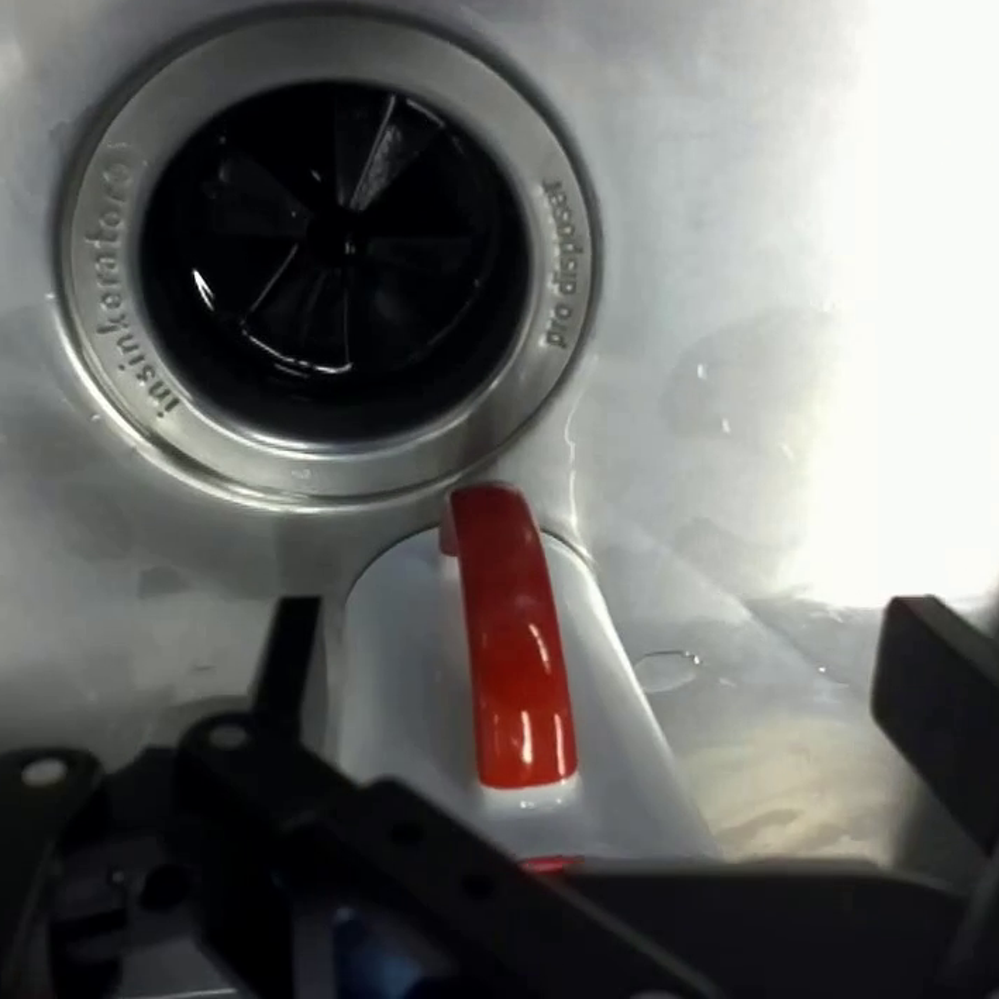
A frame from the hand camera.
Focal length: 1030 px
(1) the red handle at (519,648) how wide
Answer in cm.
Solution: Roughly 1.6 centimetres.
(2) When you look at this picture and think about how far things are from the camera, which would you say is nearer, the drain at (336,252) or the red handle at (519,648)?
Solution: The red handle.
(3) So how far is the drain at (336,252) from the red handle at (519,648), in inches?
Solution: Roughly 4.5 inches.
